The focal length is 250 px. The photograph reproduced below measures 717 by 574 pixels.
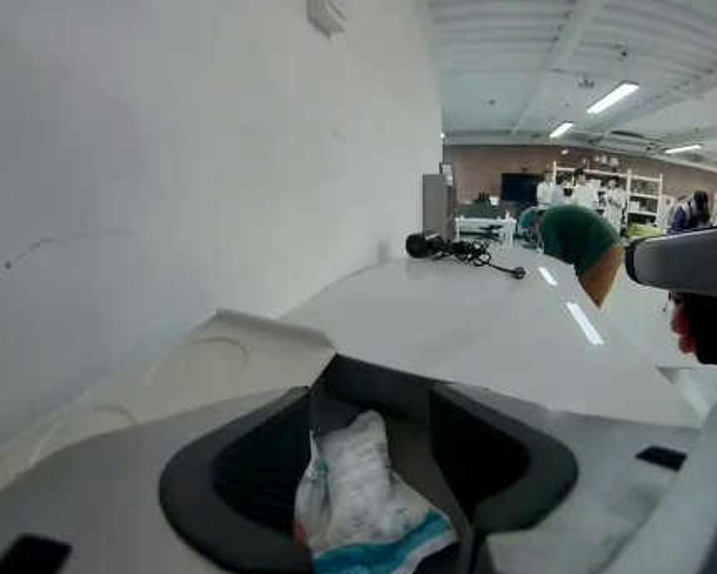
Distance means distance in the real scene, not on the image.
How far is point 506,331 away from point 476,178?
5.314m

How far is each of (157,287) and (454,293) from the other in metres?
0.460

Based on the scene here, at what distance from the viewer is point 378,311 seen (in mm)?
413

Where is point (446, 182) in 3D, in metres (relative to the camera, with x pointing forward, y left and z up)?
(1.279, -0.491, 0.583)

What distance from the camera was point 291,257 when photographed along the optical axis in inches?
16.28

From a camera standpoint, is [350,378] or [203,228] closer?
[350,378]

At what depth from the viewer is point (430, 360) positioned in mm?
283

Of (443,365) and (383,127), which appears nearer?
(443,365)

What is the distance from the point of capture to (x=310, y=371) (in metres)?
0.180

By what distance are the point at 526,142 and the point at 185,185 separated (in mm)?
5724

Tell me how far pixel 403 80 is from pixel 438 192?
2.044 ft

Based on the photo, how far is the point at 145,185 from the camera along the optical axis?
0.627 feet

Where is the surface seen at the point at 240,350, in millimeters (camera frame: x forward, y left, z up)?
(203, 101, -55)

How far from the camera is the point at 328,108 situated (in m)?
0.437

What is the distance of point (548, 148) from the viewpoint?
3.848 m

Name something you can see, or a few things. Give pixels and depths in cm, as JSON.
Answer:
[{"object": "box", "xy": [225, 350], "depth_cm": 20.3}, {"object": "packet", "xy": [353, 488], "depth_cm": 13.7}]

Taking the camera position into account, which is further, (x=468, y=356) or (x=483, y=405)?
(x=468, y=356)

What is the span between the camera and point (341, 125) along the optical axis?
49.1 cm
